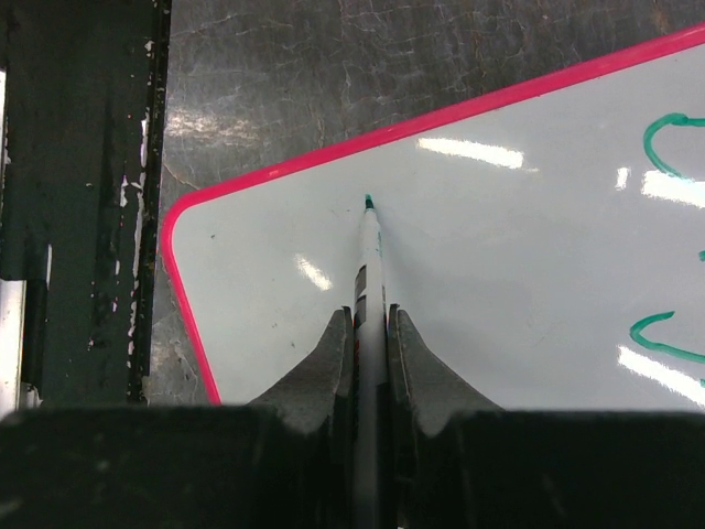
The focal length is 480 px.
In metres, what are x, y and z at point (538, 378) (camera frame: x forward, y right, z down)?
(0.174, 0.070, 0.043)

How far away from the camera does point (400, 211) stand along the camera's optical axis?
0.180m

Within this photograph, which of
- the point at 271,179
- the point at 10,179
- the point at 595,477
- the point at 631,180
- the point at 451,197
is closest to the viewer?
the point at 595,477

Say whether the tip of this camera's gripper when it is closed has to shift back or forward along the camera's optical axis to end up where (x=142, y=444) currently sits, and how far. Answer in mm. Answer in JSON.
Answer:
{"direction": "back", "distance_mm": 117}

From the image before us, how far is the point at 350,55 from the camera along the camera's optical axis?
10.88 inches

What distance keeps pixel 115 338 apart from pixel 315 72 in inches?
7.05

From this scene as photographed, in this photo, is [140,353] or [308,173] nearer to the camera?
[308,173]

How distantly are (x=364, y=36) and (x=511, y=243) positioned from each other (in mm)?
175

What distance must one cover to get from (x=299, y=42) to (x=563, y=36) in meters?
0.184

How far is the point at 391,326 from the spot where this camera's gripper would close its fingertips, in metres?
0.030

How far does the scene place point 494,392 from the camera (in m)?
0.182

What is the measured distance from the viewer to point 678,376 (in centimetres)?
15.5

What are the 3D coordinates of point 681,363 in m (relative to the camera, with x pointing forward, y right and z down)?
(0.154, 0.112, 0.033)

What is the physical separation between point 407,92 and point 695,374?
0.695ft

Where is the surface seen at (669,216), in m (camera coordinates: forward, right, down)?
(0.147, 0.102, -0.015)

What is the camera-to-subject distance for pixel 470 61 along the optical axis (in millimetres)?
298

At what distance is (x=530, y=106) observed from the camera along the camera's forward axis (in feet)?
0.509

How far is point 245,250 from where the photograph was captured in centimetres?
21.0

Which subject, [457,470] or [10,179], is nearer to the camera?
[457,470]

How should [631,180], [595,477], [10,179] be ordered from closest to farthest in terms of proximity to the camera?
1. [595,477]
2. [631,180]
3. [10,179]

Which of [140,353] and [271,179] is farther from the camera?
[140,353]

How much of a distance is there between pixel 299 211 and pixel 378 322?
0.088 metres

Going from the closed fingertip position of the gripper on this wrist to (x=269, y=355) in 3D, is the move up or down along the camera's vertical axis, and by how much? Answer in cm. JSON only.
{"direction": "down", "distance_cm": 2.4}

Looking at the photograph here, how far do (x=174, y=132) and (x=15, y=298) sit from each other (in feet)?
0.362

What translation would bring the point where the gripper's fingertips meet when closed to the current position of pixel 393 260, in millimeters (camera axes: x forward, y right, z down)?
(36, 9, -19)

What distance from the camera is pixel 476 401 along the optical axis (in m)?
0.075

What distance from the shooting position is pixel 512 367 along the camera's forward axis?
0.581 ft
